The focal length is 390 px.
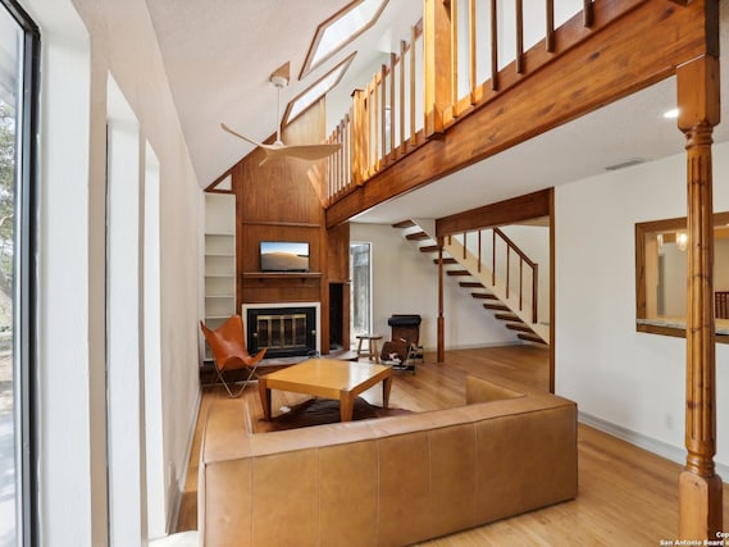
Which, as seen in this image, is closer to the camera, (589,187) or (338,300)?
(589,187)

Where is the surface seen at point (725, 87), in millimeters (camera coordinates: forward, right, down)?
(1908, 1732, -892)

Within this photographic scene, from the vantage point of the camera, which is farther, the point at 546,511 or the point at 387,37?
the point at 387,37

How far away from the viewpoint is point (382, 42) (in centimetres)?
615

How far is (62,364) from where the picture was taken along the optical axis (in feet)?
3.34

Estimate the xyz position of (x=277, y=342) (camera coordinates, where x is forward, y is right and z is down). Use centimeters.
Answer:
(609, -136, 107)

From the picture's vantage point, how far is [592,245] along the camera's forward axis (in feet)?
12.5

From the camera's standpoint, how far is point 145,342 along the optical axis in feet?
6.70

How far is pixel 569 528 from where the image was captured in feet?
7.28

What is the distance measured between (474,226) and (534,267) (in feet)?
5.57

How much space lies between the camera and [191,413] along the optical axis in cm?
369

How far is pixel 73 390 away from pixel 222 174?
4965mm

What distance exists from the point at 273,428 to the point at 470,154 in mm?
2877

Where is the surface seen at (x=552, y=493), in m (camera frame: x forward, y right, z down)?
(2.40, 1.14, 1.34)

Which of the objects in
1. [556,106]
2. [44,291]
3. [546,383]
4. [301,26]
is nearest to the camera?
[44,291]

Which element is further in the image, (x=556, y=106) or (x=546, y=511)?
(x=546, y=511)

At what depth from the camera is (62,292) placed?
102 cm

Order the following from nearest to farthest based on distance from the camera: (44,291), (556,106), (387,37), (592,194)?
(44,291) < (556,106) < (592,194) < (387,37)

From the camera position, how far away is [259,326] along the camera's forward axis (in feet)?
19.6

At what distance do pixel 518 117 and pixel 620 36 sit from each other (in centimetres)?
58

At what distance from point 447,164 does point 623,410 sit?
2705mm

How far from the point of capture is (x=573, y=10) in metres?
2.99

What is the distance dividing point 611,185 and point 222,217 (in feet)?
16.2
